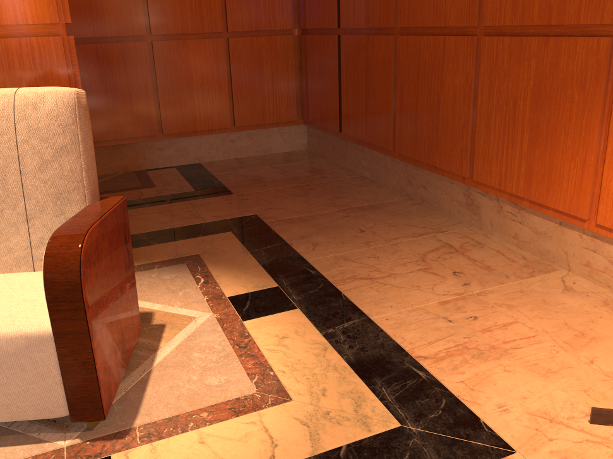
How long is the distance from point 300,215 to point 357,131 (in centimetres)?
106

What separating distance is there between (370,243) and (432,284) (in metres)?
0.56

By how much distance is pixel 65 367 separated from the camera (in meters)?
1.60

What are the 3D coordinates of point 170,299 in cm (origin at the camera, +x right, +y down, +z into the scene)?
(-60, 31, 249)

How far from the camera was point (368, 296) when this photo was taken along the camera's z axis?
244 cm

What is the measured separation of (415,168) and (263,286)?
61.5 inches

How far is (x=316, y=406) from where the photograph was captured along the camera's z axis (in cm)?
177

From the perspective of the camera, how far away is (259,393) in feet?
6.03

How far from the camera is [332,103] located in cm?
451

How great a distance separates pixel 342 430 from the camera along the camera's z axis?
1.66 meters

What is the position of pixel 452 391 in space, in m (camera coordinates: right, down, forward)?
(0.47, 0.52, 1.81)

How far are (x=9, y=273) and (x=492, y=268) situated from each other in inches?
80.4

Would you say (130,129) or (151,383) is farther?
(130,129)

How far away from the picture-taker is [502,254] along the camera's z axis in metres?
2.82

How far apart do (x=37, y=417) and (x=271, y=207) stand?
7.19 feet

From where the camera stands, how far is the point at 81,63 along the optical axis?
4.28 metres

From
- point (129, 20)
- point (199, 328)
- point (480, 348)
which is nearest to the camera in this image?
point (480, 348)

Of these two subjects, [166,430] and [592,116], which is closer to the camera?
[166,430]

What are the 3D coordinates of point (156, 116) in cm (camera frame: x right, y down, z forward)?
(-125, -95, 464)

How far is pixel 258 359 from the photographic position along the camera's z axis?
2.02 m

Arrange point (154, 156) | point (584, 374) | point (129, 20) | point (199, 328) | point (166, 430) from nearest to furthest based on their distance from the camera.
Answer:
point (166, 430) < point (584, 374) < point (199, 328) < point (129, 20) < point (154, 156)

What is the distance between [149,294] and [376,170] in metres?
2.14

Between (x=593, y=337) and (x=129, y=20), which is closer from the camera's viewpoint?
(x=593, y=337)
